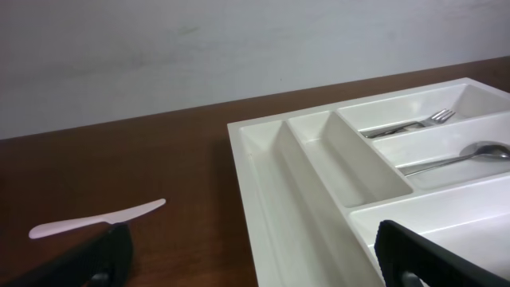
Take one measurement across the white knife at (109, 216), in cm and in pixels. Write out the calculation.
True size ≈ 16.9 cm
Endpoints: (28, 234), (158, 206)
Size in the image = sqrt((158 - 28)^2 + (234 - 206)^2) = 133 px
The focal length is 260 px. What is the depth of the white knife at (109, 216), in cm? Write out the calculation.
Depth = focal length * true size / size in the image = 260 * 16.9 / 133 = 33.0 cm
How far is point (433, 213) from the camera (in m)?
0.26
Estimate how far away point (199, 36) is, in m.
0.54
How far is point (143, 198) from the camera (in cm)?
37.1
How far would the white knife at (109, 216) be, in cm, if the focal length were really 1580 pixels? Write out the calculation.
Depth = focal length * true size / size in the image = 1580 * 16.9 / 133 = 200.8 cm
